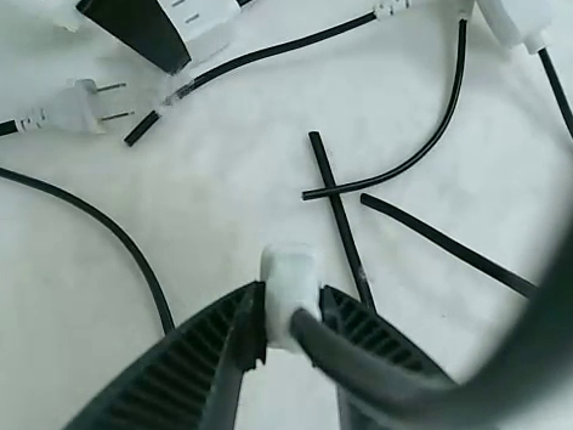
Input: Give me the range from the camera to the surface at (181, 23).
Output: Looks like 25.4 cm.
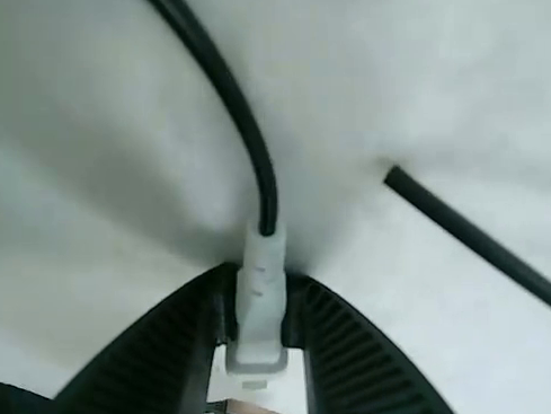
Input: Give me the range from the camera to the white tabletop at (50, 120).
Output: Looks like 8.4 cm.
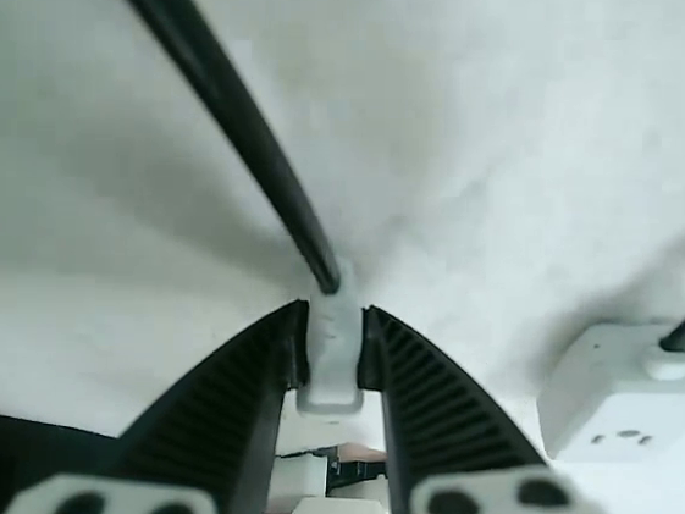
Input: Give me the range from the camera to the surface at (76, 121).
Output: Looks like 8.6 cm.
